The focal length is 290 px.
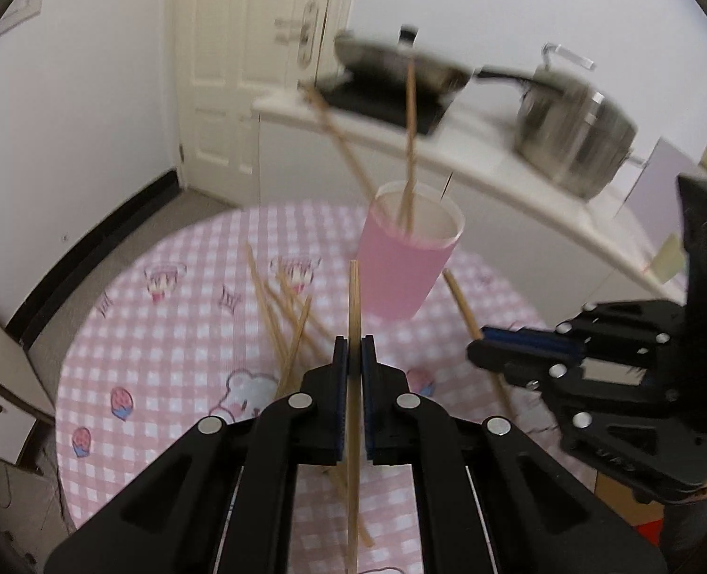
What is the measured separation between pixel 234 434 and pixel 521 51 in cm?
96.6

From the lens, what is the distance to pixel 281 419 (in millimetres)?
72

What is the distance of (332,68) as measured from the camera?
2.490 ft

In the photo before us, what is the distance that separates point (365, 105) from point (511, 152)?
1.166ft

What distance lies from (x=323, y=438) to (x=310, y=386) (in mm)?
23

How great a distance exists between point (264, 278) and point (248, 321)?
54 mm

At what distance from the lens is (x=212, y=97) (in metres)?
0.988

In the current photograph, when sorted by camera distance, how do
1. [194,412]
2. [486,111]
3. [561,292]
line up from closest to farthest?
[194,412] → [561,292] → [486,111]

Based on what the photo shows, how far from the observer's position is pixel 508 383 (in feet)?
0.389

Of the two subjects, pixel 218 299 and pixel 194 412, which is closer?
pixel 194 412

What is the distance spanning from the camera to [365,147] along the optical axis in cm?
44.9

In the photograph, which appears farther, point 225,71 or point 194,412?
point 225,71

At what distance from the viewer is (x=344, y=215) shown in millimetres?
383

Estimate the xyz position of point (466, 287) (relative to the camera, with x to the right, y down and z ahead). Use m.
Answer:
(0.137, 0.002, 0.335)

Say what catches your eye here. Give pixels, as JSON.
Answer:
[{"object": "single chopstick", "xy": [353, 307]}]

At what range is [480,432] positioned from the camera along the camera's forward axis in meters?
0.069

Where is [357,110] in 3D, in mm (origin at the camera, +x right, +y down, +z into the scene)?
(6, -318, 457)

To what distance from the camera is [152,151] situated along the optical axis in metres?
1.180
